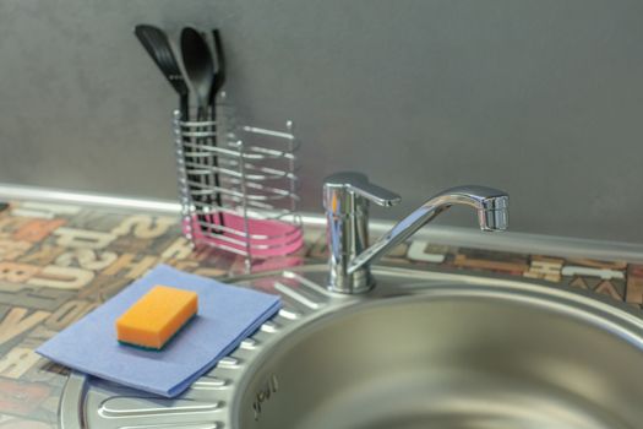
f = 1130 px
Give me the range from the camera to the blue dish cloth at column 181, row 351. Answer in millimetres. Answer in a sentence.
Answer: Measured from the camera, the blue dish cloth at column 181, row 351 is 1068mm away.
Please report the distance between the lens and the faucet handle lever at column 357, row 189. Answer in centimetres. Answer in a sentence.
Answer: In this image, the depth of the faucet handle lever at column 357, row 189 is roughly 112.2cm.
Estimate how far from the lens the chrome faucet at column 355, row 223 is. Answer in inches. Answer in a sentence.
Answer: The z-distance from the camera to the chrome faucet at column 355, row 223 is 45.4in.
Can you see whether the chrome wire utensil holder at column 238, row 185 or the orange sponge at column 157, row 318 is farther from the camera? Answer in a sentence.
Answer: Of the chrome wire utensil holder at column 238, row 185 and the orange sponge at column 157, row 318, the one with the larger depth is the chrome wire utensil holder.
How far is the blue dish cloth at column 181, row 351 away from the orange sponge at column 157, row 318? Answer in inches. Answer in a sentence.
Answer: The blue dish cloth at column 181, row 351 and the orange sponge at column 157, row 318 sit about 1.6in from each other.
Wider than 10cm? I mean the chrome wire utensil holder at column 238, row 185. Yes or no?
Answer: yes
